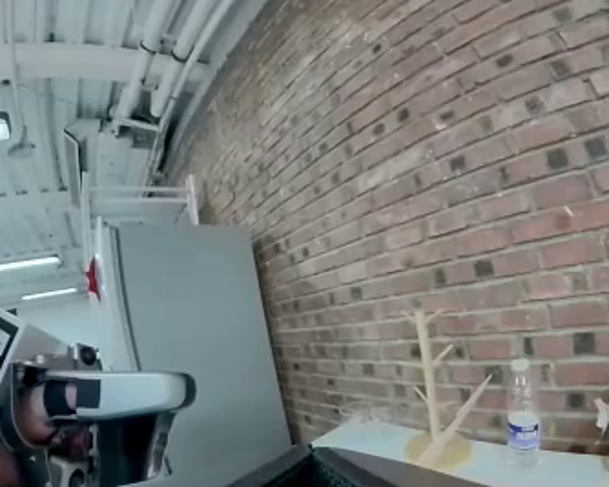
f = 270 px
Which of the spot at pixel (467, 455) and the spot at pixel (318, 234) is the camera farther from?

The spot at pixel (318, 234).

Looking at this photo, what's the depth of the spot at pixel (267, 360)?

Approx. 98.9 centimeters.

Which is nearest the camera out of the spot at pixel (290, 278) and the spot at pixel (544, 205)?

The spot at pixel (544, 205).

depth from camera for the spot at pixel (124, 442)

Approx. 14.5 centimeters.

